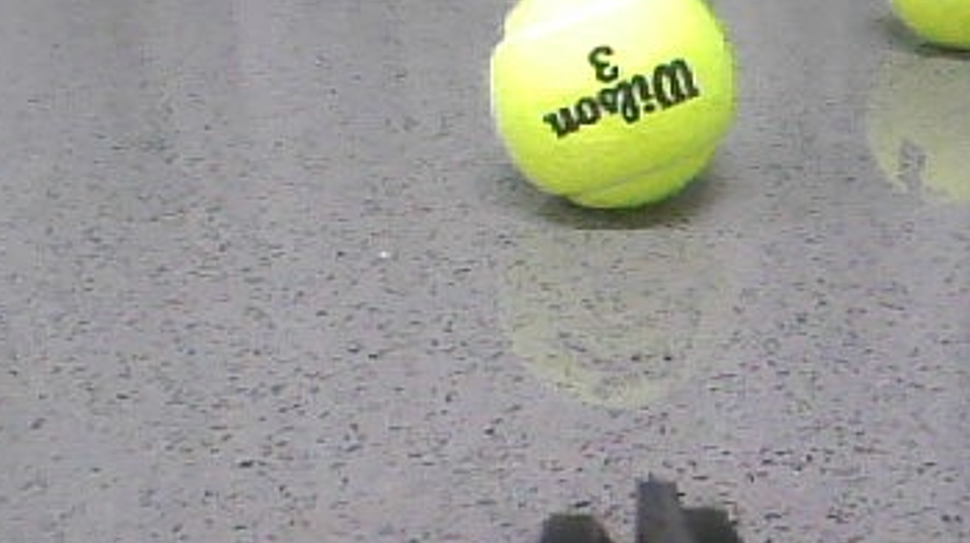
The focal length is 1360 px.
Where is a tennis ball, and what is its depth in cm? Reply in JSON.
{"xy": [611, 62], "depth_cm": 35.2}
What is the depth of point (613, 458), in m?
0.27
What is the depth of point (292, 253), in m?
0.36
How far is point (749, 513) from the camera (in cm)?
25.5
